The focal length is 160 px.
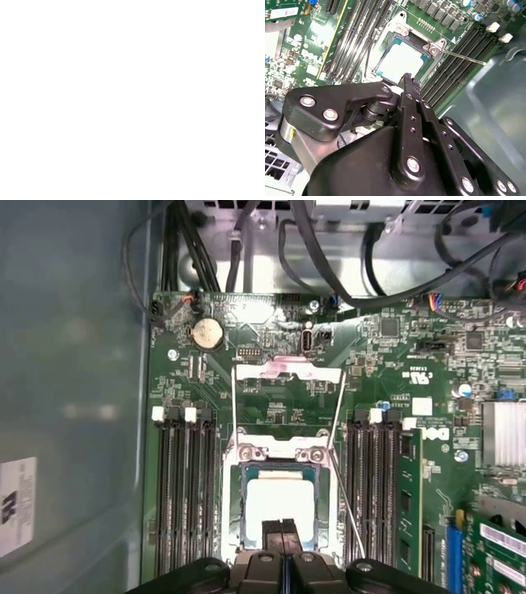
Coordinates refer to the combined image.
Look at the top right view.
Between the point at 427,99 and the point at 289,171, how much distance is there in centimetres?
22.6

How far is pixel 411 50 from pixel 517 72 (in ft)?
0.368

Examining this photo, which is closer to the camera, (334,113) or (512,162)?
(334,113)

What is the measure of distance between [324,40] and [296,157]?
0.153m

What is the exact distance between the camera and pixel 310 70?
8.32 inches

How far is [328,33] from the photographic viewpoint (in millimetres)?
186

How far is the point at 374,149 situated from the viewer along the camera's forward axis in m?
0.069

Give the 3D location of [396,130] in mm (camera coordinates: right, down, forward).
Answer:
(1, 17, 83)

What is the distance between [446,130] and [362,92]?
56mm

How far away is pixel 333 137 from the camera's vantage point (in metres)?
0.070

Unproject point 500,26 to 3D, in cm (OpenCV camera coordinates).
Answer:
(11.0, -7.3, 16.6)

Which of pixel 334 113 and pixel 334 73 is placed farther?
pixel 334 73

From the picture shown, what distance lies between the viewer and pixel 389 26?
17.9 cm

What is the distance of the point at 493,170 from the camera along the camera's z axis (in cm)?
8.7

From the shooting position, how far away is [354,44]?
189 mm

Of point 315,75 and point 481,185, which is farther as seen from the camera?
point 315,75

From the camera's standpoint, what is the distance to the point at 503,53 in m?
0.188
